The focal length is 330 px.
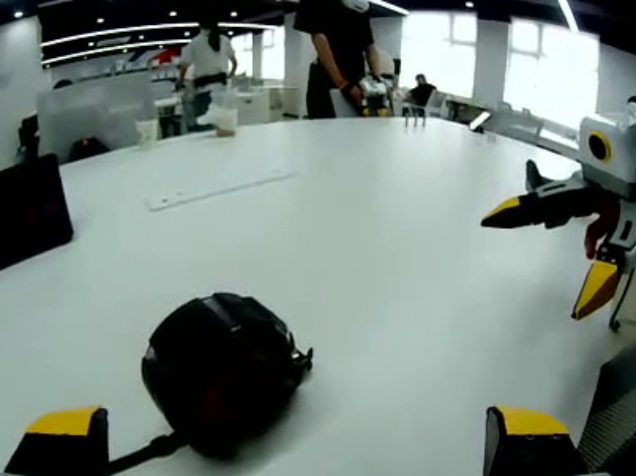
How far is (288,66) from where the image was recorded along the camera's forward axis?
5811 millimetres

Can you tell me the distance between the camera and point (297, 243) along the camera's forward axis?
0.410m

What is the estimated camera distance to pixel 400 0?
4.598 metres

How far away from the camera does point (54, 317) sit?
25.5 cm

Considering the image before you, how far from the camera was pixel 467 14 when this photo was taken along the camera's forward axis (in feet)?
13.368

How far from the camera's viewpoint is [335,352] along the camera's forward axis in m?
0.256

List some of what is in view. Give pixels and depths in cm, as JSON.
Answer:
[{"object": "table", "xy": [346, 237], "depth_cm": 42.9}, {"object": "tape measure", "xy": [221, 368], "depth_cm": 14.5}]

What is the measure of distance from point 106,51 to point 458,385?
24.170ft

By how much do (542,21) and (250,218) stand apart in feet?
17.194

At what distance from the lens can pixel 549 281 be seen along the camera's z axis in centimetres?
35.7

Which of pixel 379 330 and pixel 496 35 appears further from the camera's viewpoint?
pixel 496 35

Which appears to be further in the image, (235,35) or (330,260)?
(235,35)

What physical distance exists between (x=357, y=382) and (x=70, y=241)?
436 millimetres

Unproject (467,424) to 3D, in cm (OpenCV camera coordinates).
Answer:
(10.9, 13.1, 19.3)

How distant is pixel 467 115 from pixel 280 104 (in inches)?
126.01

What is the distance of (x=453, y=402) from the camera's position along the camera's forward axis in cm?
21.0

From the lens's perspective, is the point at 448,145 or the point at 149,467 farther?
the point at 448,145

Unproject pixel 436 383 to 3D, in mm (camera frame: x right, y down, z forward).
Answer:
(92, 111, 228)
